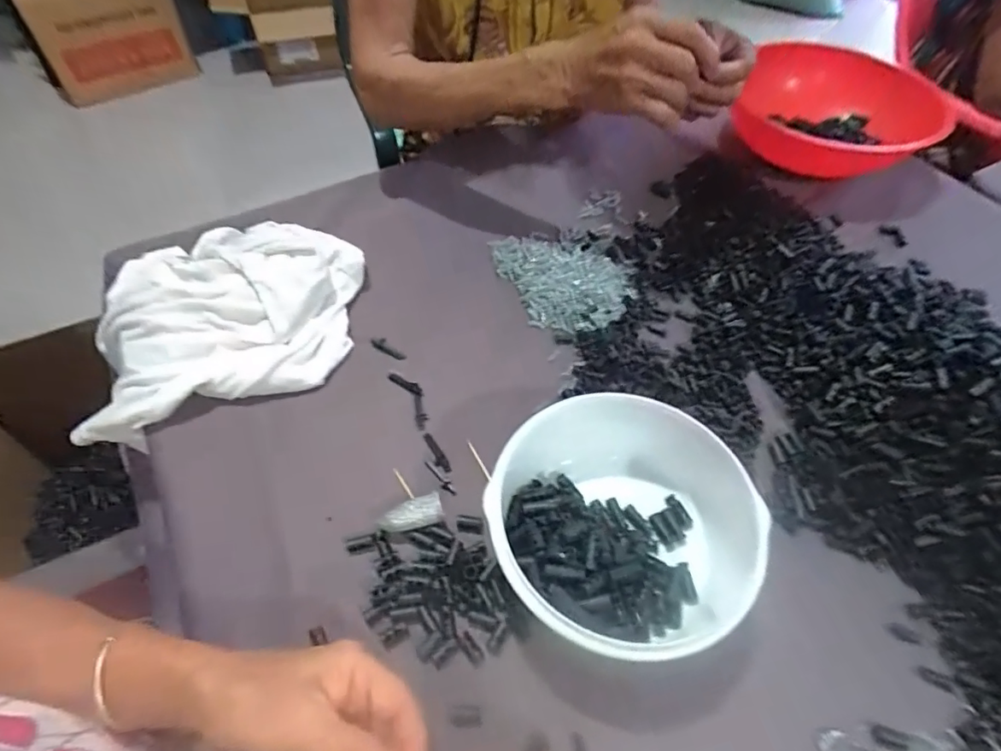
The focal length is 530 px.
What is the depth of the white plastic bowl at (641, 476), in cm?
34.8
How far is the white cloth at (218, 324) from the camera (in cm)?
48.3
